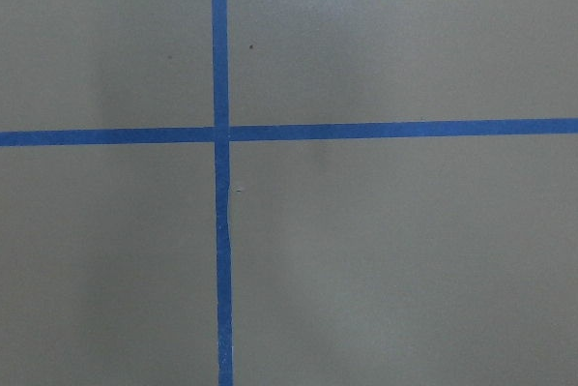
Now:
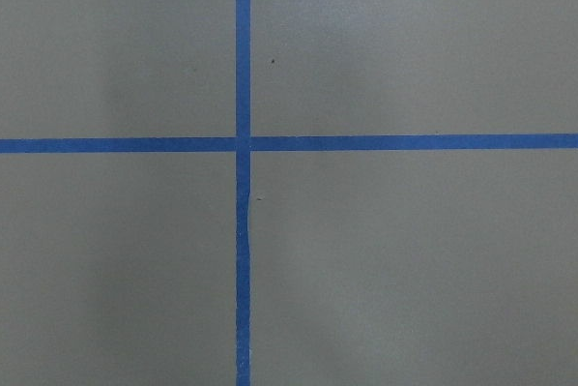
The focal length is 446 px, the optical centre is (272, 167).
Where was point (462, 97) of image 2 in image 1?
[448, 82]
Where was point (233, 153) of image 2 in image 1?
[211, 143]
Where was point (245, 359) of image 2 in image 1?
[227, 355]
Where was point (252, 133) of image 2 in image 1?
[231, 123]
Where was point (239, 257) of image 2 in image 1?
[219, 251]
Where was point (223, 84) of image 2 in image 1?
[200, 72]
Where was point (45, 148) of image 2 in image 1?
[16, 141]
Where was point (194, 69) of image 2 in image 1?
[169, 56]
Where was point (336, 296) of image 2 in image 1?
[320, 289]
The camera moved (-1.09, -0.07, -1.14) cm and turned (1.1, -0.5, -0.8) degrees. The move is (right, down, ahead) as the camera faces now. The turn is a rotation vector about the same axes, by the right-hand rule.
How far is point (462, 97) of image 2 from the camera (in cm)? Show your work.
Same point in image 1: (448, 82)
Lens distortion: small
Without the rotation = (448, 82) rotated by (-1.1, 0.5, 0.8) degrees = (453, 93)
Parallax in x = 453 − 462 = -9 px, too small to triangulate
Depth by eye ≈ 31.6 cm
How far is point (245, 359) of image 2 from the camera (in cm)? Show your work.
Same point in image 1: (227, 355)
Lens distortion: small
Without the rotation = (227, 355) rotated by (-1.1, 0.5, 0.8) degrees = (228, 364)
Parallax in x = 228 − 245 = -17 px
Pixels from centre = 228 − 272 = -44 px
Depth = (focal length × move right − pixels from centre × move ahead) ÷ parallax = (446 × (-1.09) − (-44) × (-1.14)) ÷ (-17) = (-486.14 − 50.16) ÷ (-17) = -536.3 ÷ (-17) = 31.5 cm
